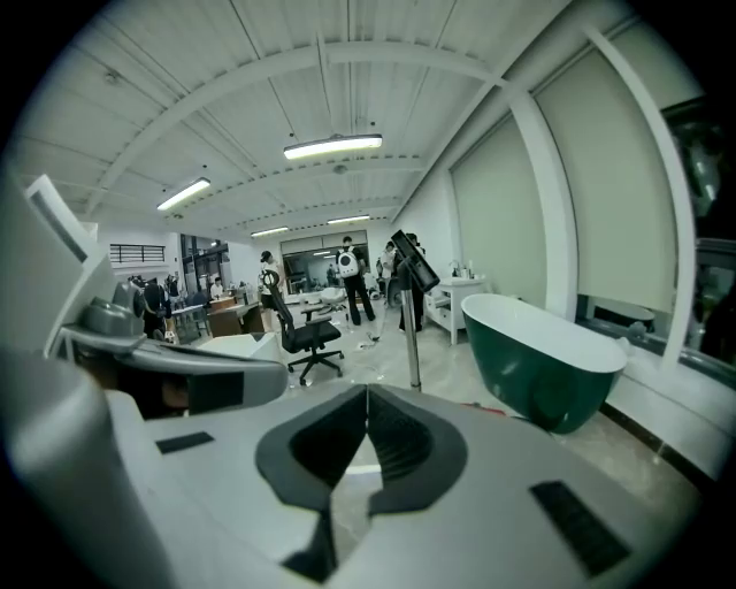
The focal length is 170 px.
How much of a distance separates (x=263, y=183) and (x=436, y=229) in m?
3.19

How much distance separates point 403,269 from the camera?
0.47m

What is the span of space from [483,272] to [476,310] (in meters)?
1.05

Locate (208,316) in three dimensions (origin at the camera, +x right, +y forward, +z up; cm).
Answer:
(-208.3, 177.1, -25.8)

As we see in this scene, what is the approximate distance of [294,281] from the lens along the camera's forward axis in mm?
4771

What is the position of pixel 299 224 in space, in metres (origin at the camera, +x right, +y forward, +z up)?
(-1.975, 4.522, 2.049)

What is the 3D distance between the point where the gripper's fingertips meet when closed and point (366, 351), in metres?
2.13

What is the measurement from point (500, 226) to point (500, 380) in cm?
169.1

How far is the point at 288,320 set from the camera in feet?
4.85

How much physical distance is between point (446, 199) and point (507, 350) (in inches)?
98.14

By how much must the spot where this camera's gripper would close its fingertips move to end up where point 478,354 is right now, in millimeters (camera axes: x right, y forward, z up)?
(847, 1058, -390)

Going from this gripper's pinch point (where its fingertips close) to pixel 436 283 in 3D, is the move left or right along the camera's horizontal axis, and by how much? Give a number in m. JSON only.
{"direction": "right", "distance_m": 0.154}

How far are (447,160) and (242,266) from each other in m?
5.75

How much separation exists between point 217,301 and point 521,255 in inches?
242.15

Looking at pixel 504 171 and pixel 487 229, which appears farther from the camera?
pixel 487 229

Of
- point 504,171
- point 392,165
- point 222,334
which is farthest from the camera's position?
point 392,165

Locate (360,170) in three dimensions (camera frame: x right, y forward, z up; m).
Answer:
(-0.144, 2.514, 2.103)

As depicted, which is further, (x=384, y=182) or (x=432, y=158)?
(x=384, y=182)

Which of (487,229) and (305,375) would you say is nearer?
(305,375)

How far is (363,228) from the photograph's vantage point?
15.758 ft

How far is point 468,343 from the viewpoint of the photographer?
6.356 ft

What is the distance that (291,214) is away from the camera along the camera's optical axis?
425.7 centimetres

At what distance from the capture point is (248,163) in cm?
191.6

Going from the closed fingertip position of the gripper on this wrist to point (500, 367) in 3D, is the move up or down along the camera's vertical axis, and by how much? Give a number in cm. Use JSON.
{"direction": "down", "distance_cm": 42.4}

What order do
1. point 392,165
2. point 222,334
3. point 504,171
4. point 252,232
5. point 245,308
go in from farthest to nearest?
point 252,232
point 392,165
point 245,308
point 222,334
point 504,171

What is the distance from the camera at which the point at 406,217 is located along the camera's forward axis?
456.2 cm

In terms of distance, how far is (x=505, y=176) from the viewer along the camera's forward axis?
4.563 ft
